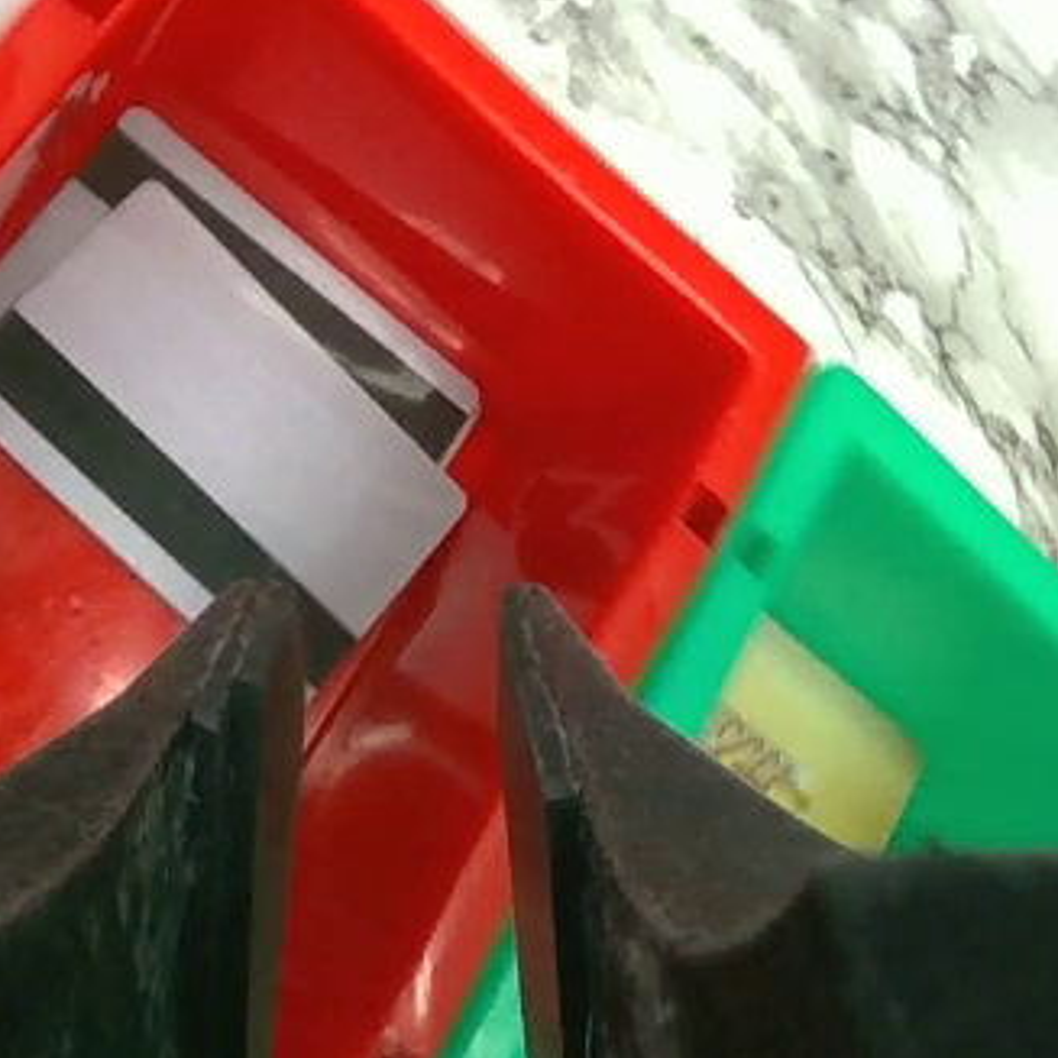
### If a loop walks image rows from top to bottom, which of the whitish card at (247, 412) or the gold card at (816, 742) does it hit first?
The whitish card.

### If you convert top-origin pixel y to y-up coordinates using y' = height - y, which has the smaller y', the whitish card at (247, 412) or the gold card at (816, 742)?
The gold card.

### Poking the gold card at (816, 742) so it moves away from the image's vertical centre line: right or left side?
Left.

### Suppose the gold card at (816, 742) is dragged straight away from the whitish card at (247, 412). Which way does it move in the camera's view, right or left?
Right.

